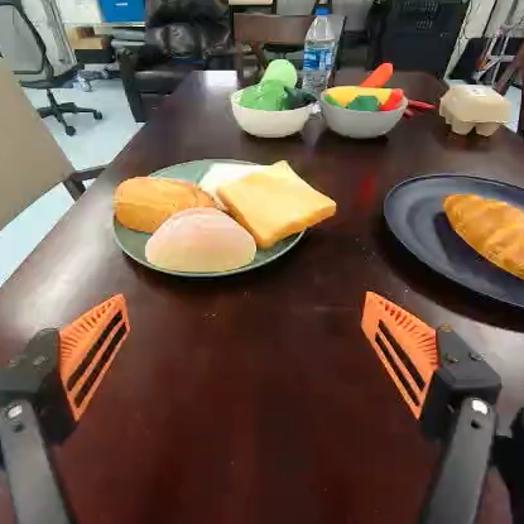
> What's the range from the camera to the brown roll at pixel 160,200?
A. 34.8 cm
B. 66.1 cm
A
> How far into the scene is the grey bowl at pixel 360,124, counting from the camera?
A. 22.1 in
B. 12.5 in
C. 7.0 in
A
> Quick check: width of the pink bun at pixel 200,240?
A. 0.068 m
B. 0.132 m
A
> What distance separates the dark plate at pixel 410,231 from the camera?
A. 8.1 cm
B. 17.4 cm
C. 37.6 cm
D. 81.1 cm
C
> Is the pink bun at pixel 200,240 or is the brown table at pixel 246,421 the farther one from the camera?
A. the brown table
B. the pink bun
B
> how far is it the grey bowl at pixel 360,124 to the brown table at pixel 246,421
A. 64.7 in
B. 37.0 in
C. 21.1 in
C
